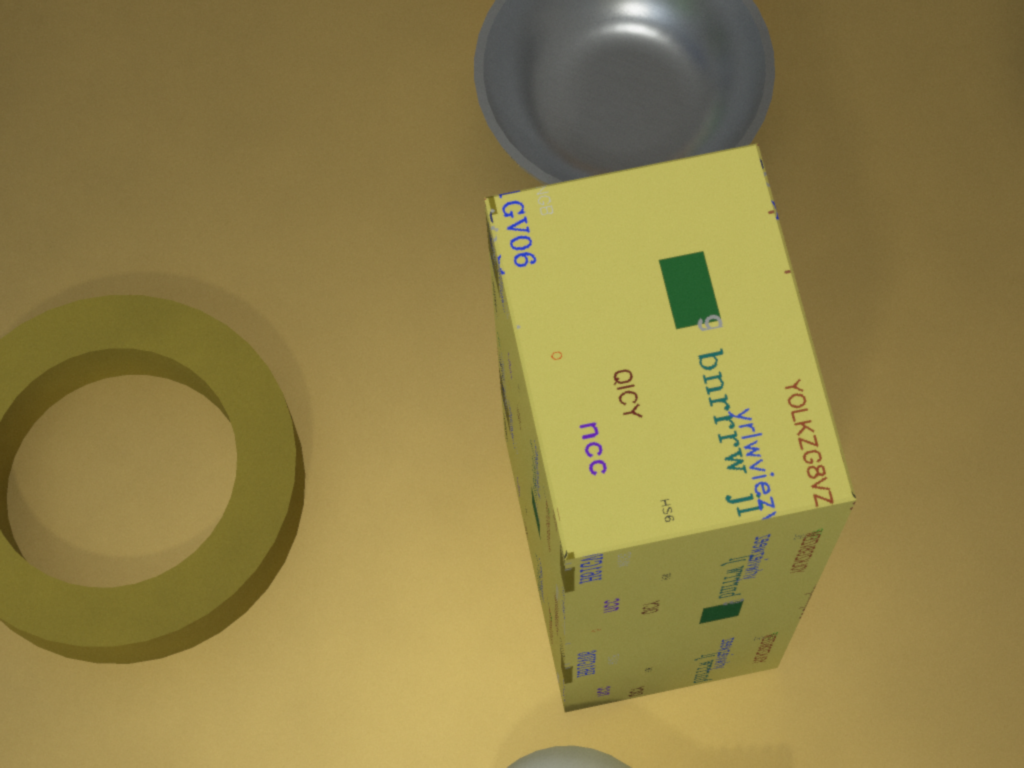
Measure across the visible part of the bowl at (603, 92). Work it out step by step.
Actual span ≈ 9.4 cm
Opposite edges: (477, 92), (772, 92)
Apparent span = 772 - 477 = 295 px
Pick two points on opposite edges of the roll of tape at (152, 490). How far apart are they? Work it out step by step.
Actual span ≈ 11.2 cm
Opposite edges: (152, 297), (152, 659)
Apparent span = 659 - 297 = 362 px
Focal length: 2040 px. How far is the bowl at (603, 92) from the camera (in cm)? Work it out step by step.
Distance = focal length · actual span / apparent span = 2040 · 9.4 / 295 = 65.0 cm
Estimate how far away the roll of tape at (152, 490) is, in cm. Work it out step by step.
Distance = focal length · actual span / apparent span = 2040 · 11.2 / 362 = 63.1 cm
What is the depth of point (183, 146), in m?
0.681
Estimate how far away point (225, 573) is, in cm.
60.6
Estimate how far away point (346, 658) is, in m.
0.621
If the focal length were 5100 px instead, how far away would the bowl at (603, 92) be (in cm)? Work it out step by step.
Distance = focal length · actual span / apparent span = 5100 · 9.4 / 295 = 162.5 cm
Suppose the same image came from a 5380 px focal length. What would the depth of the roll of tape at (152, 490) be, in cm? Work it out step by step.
Distance = focal length · actual span / apparent span = 5380 · 11.2 / 362 = 166.5 cm
